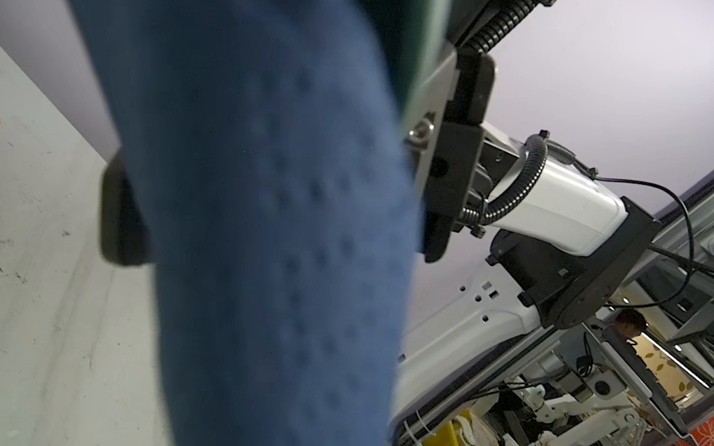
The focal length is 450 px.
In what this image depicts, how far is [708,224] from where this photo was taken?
0.751 m

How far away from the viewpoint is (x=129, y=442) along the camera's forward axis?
0.401m

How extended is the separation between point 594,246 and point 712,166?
0.500 meters

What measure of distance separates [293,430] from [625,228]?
0.386 m

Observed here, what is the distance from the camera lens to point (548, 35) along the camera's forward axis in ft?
2.293

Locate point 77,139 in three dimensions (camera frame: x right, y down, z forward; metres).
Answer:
(-0.431, -0.120, 0.636)

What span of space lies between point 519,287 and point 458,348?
7.9cm

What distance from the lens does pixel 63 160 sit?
0.576 metres

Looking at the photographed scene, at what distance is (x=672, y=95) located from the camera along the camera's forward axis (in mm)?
727

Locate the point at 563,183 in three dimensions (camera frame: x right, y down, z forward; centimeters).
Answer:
(13.5, -2.6, 32.8)

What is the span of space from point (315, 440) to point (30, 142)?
2.135ft

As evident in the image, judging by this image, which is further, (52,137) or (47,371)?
(52,137)

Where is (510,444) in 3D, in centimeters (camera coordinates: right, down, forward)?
(39.1, 54.2, 132.2)

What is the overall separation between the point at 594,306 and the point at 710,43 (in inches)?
19.56

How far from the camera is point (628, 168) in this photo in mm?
756

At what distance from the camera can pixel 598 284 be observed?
42.1cm

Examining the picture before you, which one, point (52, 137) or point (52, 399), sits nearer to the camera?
point (52, 399)

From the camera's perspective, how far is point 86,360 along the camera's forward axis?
1.359 feet

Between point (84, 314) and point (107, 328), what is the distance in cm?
2.7

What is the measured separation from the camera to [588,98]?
2.381 feet
